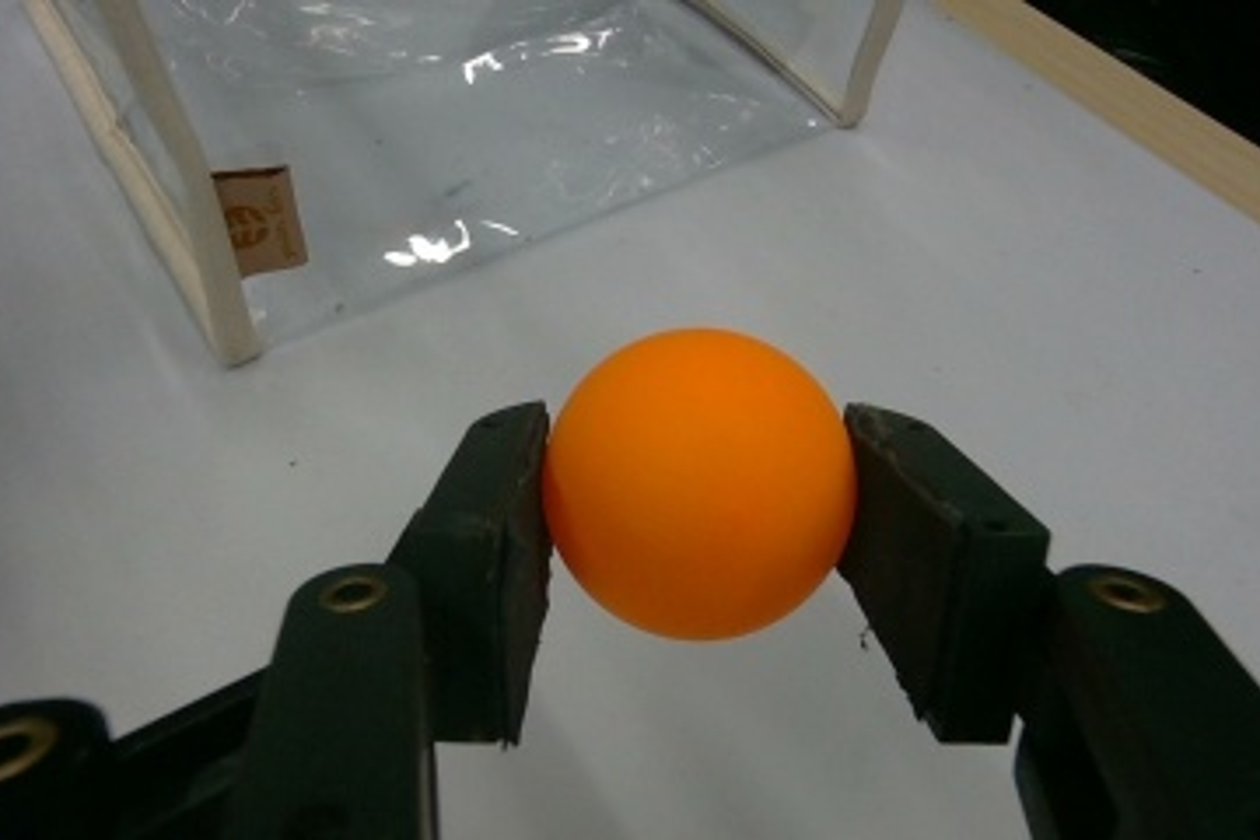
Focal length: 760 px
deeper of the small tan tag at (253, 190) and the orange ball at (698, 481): The small tan tag.
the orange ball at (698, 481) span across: 1.3 inches.
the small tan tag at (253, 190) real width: 0.6 inches.
